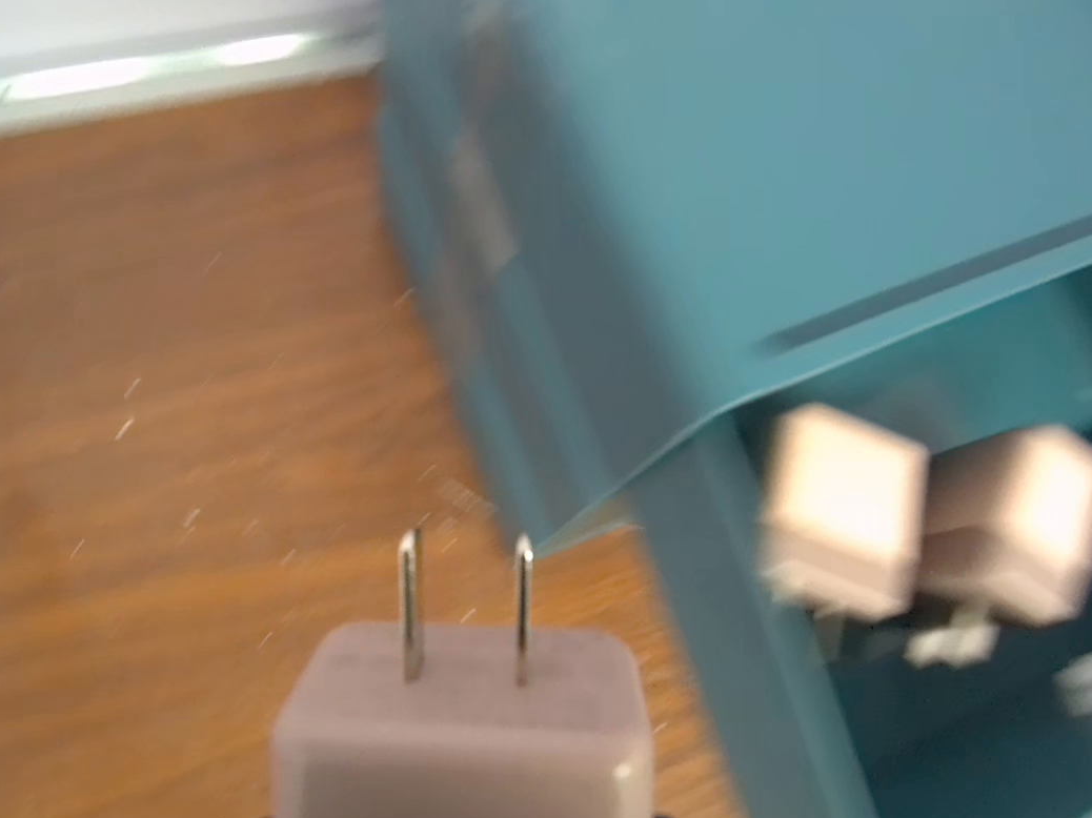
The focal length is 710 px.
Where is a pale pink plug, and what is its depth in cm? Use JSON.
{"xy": [459, 763], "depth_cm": 6.4}
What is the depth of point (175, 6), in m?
0.392
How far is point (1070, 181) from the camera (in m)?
0.175
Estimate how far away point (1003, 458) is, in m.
0.188
